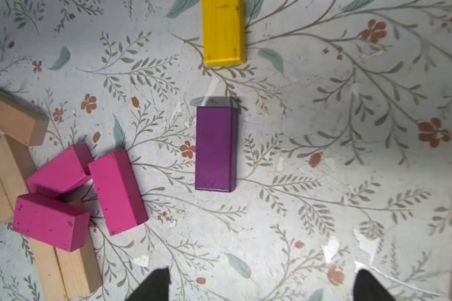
How far apart, point to point, are the purple block at <215, 119> and the slanted block at <115, 183>?
a. 17.7 cm
b. 10.0 cm
b. 10.0 cm
What's the depth to the slanted block at <115, 183>?
a. 21.8 cm
b. 37.1 cm
c. 12.9 cm
a. 21.8 cm
gripper aperture needed for the purple block at <215, 119>?
a. 3.1 cm
b. 1.6 cm
a. 3.1 cm
